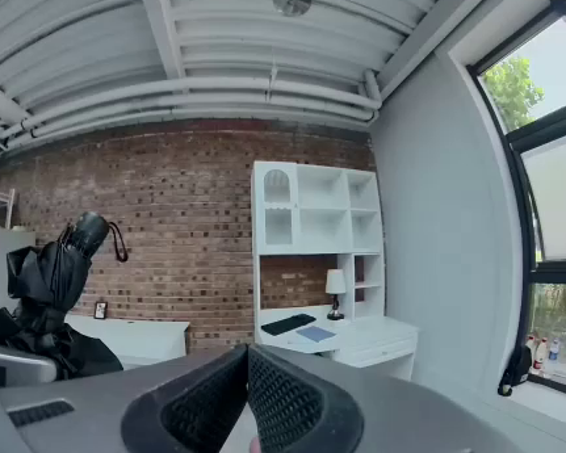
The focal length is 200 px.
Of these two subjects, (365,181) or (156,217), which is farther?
(365,181)

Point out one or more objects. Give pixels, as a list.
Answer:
- umbrella [57, 286]

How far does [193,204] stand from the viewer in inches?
59.01

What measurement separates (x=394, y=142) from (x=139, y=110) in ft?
7.51

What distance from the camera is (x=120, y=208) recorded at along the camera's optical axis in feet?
4.35

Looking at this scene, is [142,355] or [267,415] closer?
[267,415]

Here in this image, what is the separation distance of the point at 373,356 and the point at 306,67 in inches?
90.79

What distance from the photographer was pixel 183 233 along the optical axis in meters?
1.44

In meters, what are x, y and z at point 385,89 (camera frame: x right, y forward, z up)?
(0.971, 1.613, 1.262)

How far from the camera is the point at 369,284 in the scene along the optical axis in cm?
149.0

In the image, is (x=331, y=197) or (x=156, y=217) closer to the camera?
(x=156, y=217)

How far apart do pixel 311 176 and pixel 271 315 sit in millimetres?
1138

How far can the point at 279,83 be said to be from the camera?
4.541ft

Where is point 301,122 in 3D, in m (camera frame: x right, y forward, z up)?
(0.200, 1.896, 1.025)

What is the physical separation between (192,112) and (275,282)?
5.306 ft

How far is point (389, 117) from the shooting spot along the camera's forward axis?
5.817 feet

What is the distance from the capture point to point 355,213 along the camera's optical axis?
160.9 cm

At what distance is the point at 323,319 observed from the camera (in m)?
1.43
